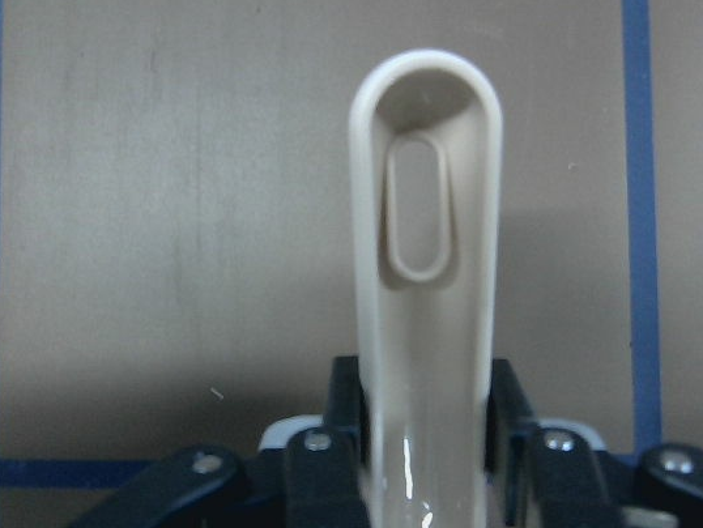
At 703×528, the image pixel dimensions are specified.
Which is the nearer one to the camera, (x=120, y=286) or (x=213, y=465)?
(x=213, y=465)

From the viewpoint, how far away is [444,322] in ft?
0.520

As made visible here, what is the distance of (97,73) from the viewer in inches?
9.13

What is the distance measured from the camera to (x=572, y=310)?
216 mm

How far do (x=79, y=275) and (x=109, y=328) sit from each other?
0.023 m

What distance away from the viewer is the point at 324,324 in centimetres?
22.2

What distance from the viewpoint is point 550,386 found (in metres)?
0.216

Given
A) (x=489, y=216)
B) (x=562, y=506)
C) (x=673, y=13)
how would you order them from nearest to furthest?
(x=562, y=506) → (x=489, y=216) → (x=673, y=13)

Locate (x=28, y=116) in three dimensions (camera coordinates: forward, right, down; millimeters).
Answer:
(233, -122, -56)

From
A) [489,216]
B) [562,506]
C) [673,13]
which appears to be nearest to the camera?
[562,506]

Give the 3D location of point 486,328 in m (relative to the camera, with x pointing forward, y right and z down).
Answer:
(0.147, 0.033, 0.016)

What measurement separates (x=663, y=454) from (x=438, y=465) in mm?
68

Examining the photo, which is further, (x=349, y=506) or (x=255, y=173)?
(x=255, y=173)

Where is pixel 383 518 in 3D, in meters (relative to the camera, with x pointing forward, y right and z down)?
(0.163, 0.009, 0.068)

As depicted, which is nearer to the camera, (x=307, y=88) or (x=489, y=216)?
(x=489, y=216)

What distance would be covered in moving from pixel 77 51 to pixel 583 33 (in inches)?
7.52

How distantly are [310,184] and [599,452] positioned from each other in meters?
0.146

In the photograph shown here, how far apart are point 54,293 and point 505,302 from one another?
6.56 inches

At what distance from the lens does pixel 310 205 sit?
224mm

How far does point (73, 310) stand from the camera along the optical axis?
0.747ft

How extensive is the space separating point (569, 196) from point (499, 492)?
0.123 meters

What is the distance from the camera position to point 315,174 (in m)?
0.225

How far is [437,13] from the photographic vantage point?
22.6 cm
